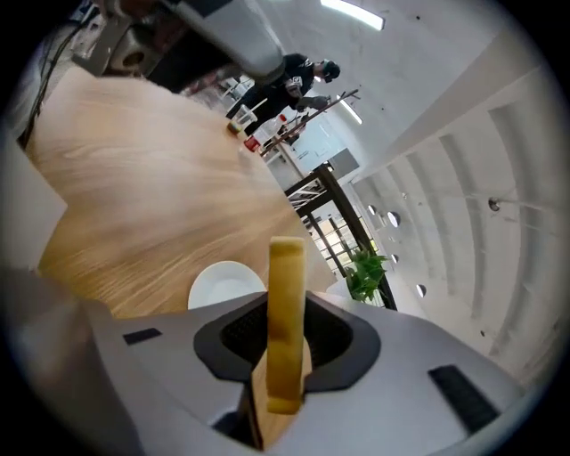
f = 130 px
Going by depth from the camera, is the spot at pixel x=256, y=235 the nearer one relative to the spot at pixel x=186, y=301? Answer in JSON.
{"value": false}
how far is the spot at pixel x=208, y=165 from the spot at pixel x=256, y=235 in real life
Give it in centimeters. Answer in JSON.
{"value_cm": 23.0}
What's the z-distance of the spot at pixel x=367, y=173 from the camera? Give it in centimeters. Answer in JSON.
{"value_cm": 353.9}
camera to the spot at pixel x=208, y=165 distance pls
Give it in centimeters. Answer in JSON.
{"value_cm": 31.0}
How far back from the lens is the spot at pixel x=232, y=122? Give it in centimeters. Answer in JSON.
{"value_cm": 49.8}
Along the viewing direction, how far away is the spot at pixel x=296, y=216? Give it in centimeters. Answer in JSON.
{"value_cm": 67.0}
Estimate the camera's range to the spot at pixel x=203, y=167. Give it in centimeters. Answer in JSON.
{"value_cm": 28.9}
